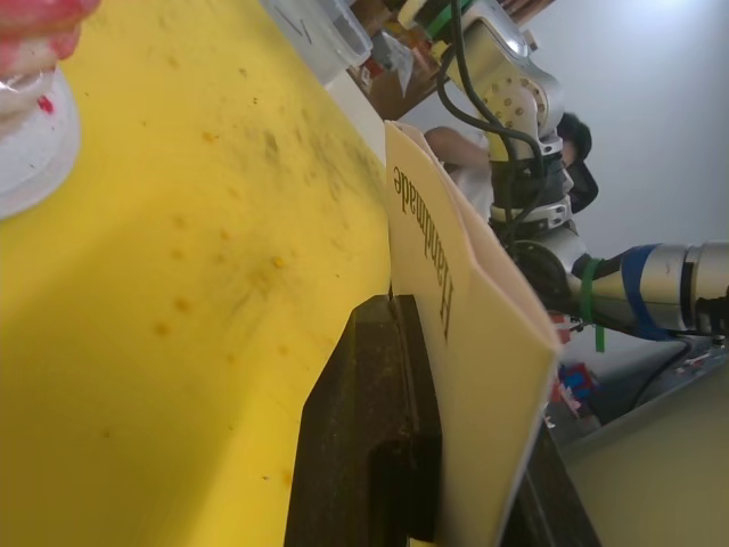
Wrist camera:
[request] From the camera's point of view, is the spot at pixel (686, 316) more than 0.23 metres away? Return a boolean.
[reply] True
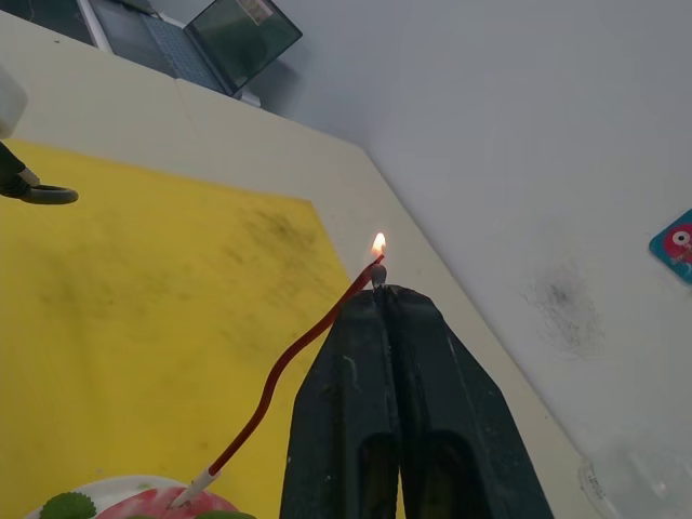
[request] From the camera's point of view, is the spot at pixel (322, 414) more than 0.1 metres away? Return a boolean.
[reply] False
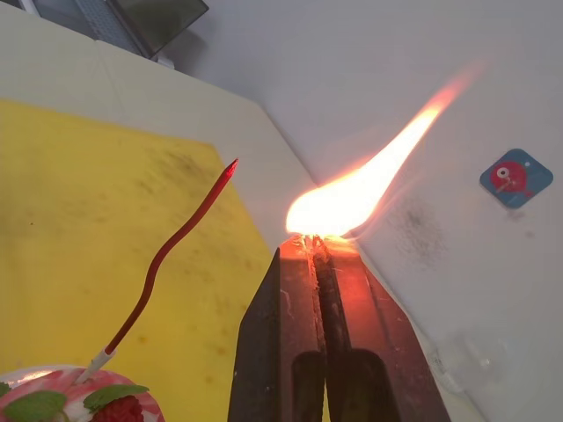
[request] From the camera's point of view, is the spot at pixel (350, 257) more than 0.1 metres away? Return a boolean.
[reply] False
